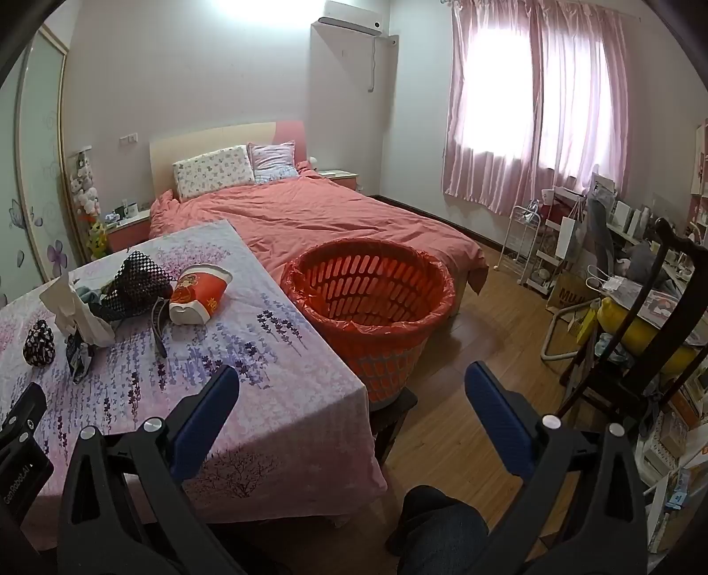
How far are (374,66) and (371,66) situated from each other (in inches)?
1.60

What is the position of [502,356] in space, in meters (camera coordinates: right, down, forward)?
(0.753, 0.344, 1.210)

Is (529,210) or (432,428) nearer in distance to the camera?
(432,428)

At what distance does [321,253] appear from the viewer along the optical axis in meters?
0.504

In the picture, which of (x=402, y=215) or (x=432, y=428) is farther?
(x=402, y=215)

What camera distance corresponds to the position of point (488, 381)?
8.5 centimetres

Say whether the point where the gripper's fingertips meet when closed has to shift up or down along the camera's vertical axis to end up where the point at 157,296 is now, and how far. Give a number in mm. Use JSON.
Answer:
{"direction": "up", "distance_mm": 26}

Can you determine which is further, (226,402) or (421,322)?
(421,322)

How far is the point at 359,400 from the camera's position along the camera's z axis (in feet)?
0.792

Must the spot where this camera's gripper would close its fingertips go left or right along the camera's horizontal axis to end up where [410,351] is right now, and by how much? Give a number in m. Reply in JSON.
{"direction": "right", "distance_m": 0.075}

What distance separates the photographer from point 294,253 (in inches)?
39.95

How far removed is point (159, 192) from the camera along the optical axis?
172.4cm

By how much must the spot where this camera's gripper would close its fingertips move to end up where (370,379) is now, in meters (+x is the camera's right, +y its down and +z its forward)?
(0.025, 0.100, 0.265)

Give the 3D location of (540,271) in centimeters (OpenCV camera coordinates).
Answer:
(143.0, -13.1, 172.7)

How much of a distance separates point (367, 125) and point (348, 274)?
2884mm

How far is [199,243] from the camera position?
49.2 centimetres

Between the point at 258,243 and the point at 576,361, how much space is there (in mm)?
1556

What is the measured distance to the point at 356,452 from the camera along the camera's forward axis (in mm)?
270

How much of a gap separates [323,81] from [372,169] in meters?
1.252

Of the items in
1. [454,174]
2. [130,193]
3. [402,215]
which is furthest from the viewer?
[454,174]

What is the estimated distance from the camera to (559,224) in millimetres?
1429

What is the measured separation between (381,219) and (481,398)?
4.437ft

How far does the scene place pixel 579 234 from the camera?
1.286m

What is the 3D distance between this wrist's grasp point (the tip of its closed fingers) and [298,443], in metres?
0.144

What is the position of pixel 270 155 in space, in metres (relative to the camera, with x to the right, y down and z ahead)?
(-0.730, -1.173, 2.128)

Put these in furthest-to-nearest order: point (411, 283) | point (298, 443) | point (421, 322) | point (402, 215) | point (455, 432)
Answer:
point (402, 215) → point (455, 432) → point (411, 283) → point (421, 322) → point (298, 443)

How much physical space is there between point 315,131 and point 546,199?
2204 millimetres
